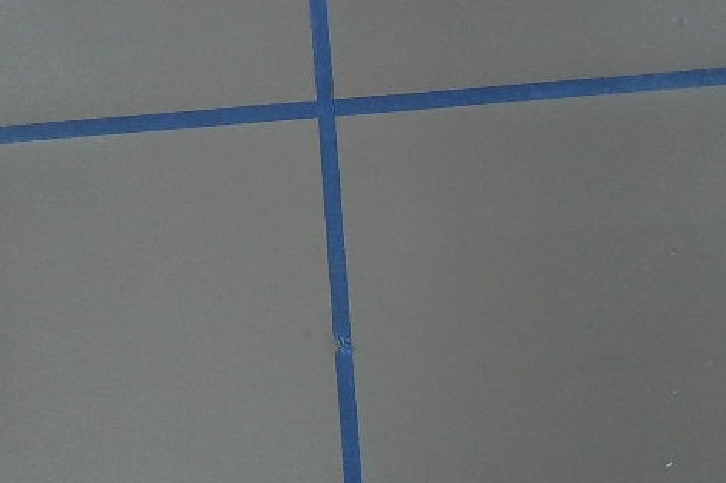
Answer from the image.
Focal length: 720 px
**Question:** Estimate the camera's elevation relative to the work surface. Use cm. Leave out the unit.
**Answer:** 40.7

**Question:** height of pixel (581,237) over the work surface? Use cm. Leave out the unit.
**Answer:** 0.0

